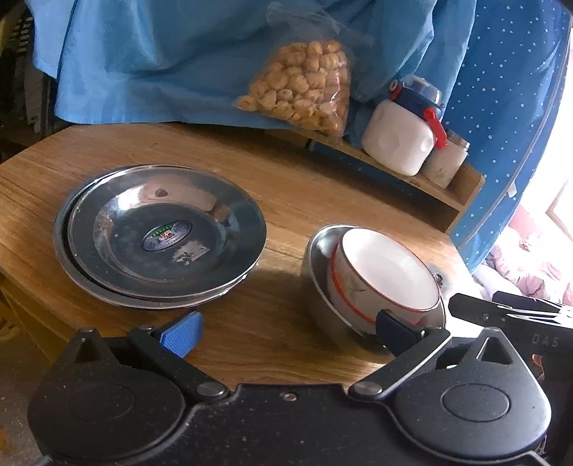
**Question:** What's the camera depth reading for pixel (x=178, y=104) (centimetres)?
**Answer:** 38.0 centimetres

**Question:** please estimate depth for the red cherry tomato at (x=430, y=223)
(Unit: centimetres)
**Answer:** There isn't a red cherry tomato in this view.

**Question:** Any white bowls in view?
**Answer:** Yes

